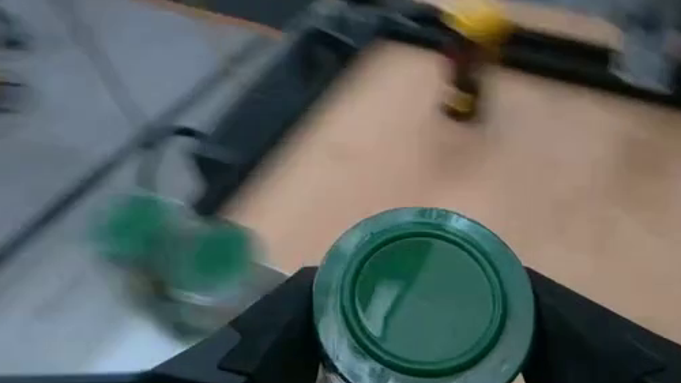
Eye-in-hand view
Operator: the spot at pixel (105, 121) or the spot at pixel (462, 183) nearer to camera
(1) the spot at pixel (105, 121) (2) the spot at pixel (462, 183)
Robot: 2
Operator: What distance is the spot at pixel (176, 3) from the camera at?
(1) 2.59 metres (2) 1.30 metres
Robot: 1
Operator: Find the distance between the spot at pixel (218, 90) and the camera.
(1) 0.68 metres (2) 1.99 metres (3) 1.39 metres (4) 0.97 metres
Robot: 2
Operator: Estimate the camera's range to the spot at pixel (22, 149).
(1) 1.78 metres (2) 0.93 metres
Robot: 1
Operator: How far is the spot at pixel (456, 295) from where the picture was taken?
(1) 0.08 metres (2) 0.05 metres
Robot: 1
